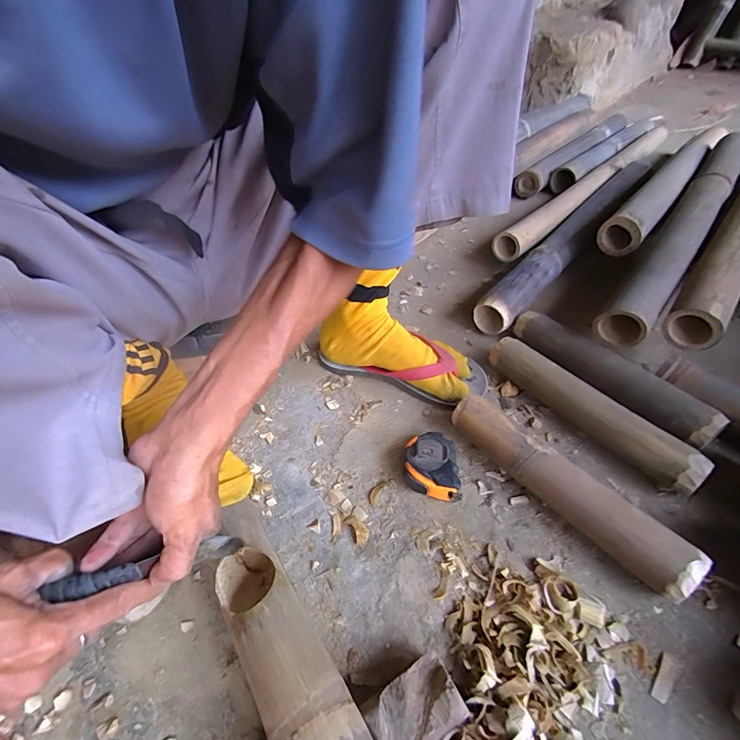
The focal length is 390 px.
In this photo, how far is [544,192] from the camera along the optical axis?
0.889 m

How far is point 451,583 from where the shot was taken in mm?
360

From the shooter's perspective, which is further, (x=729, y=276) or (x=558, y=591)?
(x=729, y=276)

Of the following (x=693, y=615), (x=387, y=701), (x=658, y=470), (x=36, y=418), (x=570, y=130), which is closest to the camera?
(x=36, y=418)

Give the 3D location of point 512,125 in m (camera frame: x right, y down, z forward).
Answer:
(0.144, -0.247, 0.393)

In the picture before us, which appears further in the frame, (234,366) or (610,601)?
(610,601)

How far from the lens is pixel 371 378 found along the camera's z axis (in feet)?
1.785

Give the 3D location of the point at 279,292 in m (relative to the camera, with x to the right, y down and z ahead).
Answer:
(-0.066, -0.056, 0.283)

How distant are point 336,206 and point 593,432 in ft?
1.220

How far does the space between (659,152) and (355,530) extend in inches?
54.35

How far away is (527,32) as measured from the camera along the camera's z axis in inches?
13.71

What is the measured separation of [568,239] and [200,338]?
0.617 m

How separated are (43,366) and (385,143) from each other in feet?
0.701

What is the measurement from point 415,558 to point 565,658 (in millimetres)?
139

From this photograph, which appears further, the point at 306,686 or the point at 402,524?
the point at 402,524

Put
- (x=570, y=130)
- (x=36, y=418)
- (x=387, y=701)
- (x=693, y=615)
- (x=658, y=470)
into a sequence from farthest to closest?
(x=570, y=130) > (x=658, y=470) > (x=693, y=615) > (x=387, y=701) > (x=36, y=418)

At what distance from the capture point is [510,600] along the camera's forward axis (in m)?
0.340

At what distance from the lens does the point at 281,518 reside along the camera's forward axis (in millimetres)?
419

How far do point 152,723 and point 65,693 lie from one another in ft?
0.265

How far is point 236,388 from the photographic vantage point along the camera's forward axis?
0.872 feet

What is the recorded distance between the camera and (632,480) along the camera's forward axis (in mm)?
411

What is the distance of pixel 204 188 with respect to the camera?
365mm

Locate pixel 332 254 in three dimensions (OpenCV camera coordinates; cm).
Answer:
(-2.7, -8.2, 27.7)
